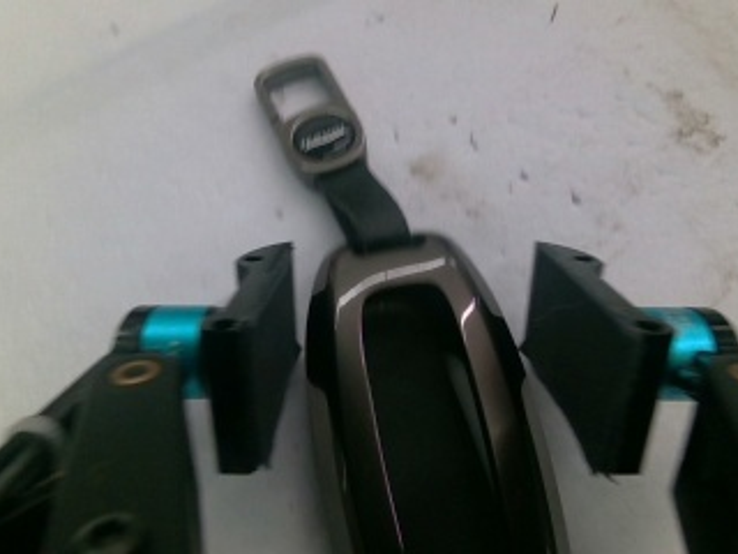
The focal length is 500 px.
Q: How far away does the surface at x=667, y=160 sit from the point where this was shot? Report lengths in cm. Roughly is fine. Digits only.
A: 13
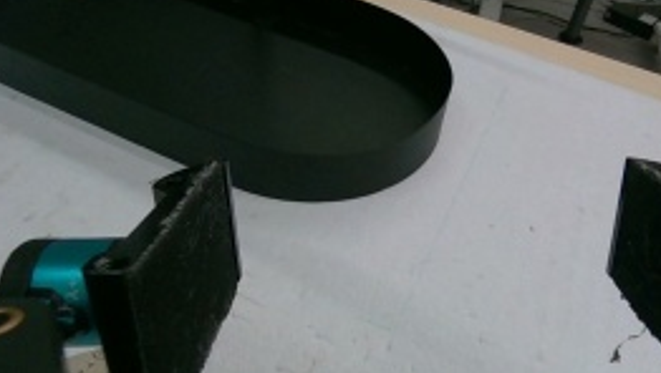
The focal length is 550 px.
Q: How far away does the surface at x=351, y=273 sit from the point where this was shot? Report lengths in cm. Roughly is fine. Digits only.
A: 23
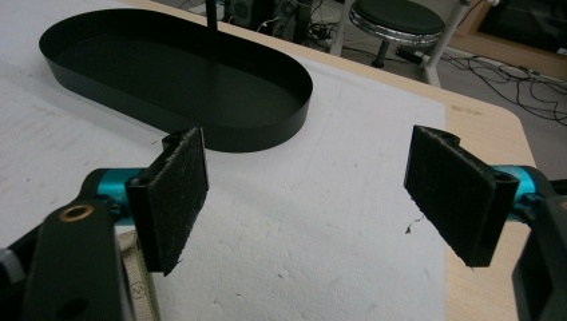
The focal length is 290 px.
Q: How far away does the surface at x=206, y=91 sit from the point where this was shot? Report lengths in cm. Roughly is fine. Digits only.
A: 32
